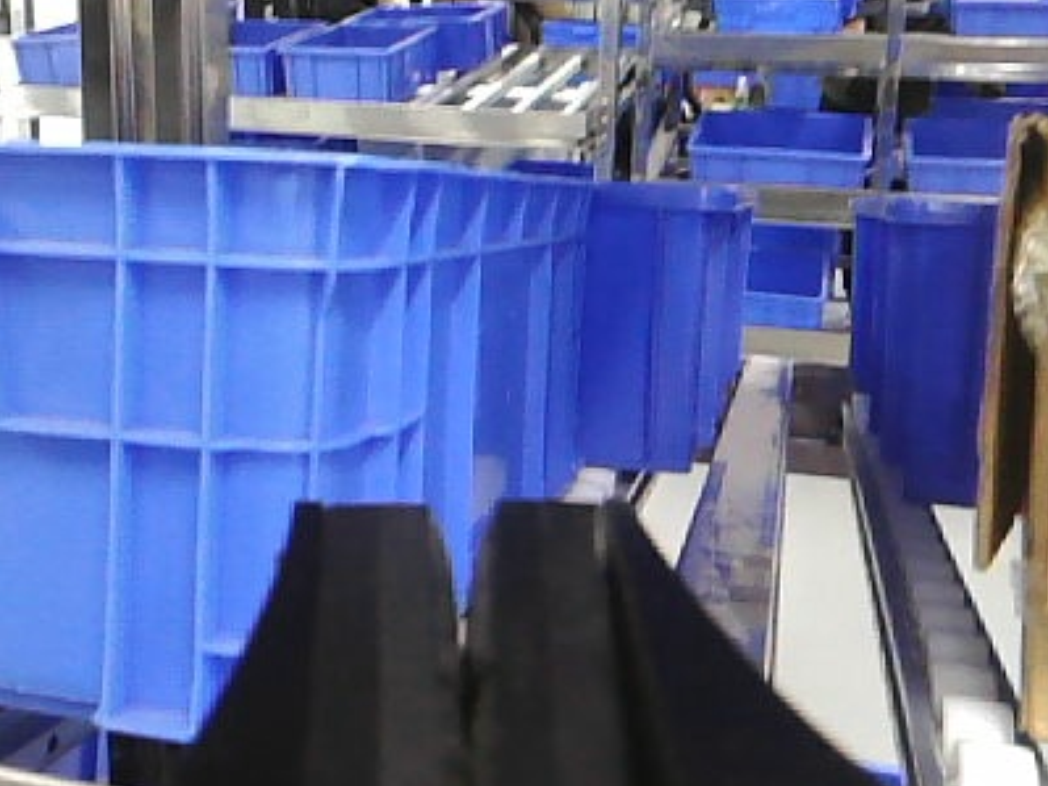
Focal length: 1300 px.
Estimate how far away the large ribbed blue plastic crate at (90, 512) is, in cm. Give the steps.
Real size ≈ 15.9 cm
Endpoints: (82, 712), (105, 145)
Apparent size = sqrt((105 - 82)^2 + (712 - 145)^2) = 567 px
Depth = focal length * real size / apparent size = 1300 * 15.9 / 567 = 36.5 cm
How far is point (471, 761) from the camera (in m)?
0.08
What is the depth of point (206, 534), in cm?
34.5
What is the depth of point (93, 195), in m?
0.35
